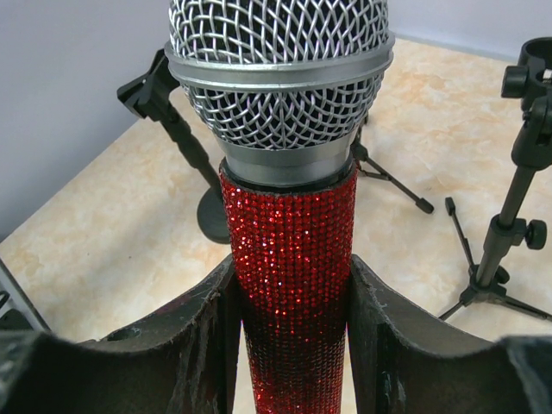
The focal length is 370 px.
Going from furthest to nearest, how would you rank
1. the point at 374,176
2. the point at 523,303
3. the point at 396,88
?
the point at 396,88 → the point at 374,176 → the point at 523,303

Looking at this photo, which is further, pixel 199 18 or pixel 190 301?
pixel 190 301

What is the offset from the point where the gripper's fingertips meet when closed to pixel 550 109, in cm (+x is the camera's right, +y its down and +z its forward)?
(12.3, -6.9, 1.8)

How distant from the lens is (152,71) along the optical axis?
37.1cm

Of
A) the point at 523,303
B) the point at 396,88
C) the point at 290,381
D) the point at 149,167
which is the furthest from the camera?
the point at 149,167

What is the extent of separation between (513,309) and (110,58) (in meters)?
0.754

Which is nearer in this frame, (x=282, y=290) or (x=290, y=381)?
(x=282, y=290)

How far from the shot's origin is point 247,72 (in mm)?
71

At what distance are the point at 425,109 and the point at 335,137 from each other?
515 millimetres

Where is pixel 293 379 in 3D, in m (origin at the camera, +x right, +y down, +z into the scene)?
(0.006, 0.059, 0.127)

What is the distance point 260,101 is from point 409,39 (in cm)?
67.7

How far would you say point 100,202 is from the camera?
2.110 ft

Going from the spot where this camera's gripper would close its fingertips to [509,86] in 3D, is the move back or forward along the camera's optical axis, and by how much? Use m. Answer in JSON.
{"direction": "forward", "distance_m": 0.045}

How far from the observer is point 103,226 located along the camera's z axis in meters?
0.610

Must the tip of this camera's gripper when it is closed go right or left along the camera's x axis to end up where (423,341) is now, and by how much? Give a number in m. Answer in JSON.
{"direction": "right", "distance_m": 0.019}

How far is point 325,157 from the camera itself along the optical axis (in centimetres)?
8.7

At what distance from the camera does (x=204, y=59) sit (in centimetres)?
7.5

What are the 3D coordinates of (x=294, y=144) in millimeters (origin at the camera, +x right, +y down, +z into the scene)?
(4, -14, 82)

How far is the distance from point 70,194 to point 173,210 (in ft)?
0.751

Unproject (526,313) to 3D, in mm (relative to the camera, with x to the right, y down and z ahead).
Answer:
(250, 106, 349)

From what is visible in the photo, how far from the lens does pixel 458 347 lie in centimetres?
6.1

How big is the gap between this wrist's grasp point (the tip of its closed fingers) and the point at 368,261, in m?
0.308

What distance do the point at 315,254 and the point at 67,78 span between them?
0.728m

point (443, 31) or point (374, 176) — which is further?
point (443, 31)

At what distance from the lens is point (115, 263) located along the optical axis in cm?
55.8

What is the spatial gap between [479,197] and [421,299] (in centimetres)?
15.1

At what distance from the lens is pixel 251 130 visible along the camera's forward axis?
80mm
